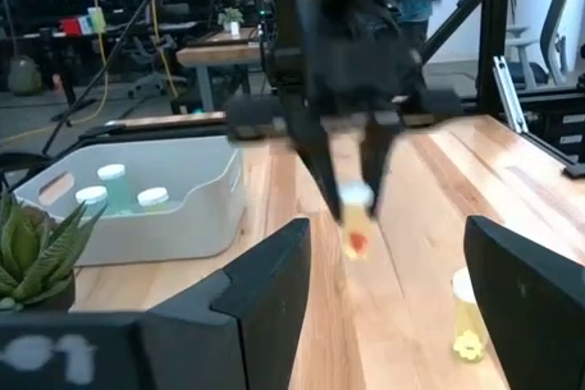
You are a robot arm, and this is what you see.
What planar nudge makes the fingers point straight at the plant located at (x=13, y=267)?
The move is 23.8 centimeters to the left and 10.4 centimeters down.
How much space is there between your fingertips and the white cap located at (x=113, y=171)?
Distance is 44.4 centimeters.
What's the remaining forward stroke to the plant located at (x=13, y=267)?
Looks like 13.6 centimeters.
